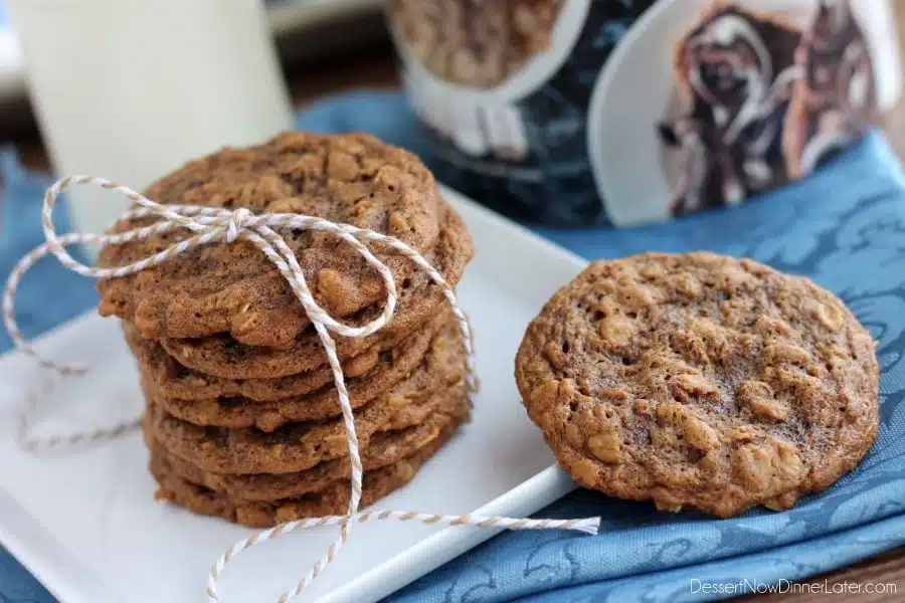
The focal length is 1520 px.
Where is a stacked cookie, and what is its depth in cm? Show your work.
Location: (274, 353)
Opposite edges: (228, 519), (364, 136)
Apparent span = √((364 − 228)² + (519 − 136)²) = 406 px
Actual span ≈ 8.5 cm
Depth = focal length × actual span ÷ apparent span = 1520 × 8.5 ÷ 406 = 31.8 cm
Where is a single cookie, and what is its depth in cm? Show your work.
Location: (699, 382)
Opposite edges: (518, 361), (877, 403)
Apparent span = √((877 − 518)² + (403 − 361)²) = 361 px
Actual span ≈ 7.3 cm
Depth = focal length × actual span ÷ apparent span = 1520 × 7.3 ÷ 361 = 30.7 cm
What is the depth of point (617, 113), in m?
0.391
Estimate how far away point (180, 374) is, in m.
0.313
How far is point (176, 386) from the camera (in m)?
0.310
